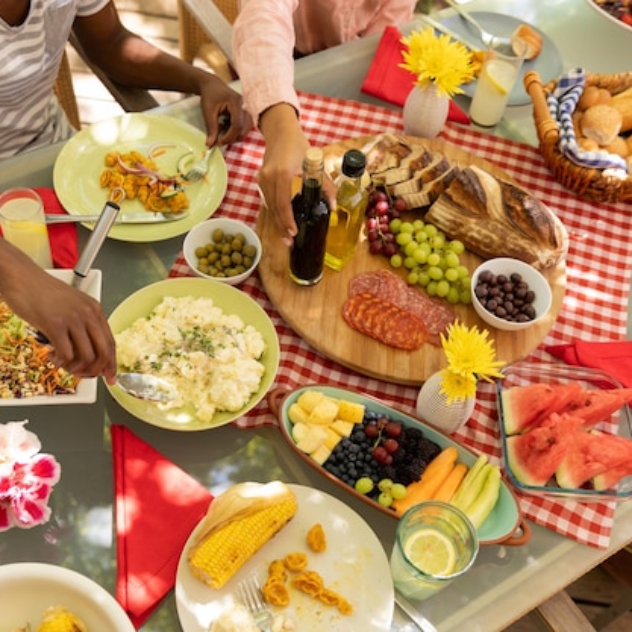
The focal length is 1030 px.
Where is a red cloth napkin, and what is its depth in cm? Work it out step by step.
Location: (150, 520)
Opposite edges: (140, 626), (149, 446)
Apparent size = √((149 − 140)² + (626 − 446)²) = 180 px
Physical size ≈ 22.7 cm
Depth = focal length × physical size / apparent size = 1030 × 22.7 / 180 = 129.9 cm
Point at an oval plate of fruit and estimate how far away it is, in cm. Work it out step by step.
Location: (394, 458)
Opposite edges: (267, 397), (528, 525)
Apparent size = √((528 − 267)² + (525 − 397)²) = 291 px
Physical size ≈ 37.6 cm
Depth = focal length × physical size / apparent size = 1030 × 37.6 / 291 = 133.1 cm
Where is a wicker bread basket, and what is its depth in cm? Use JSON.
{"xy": [594, 176], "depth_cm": 164.2}
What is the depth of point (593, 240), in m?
1.658
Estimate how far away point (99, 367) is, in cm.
129.1
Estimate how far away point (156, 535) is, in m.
1.279
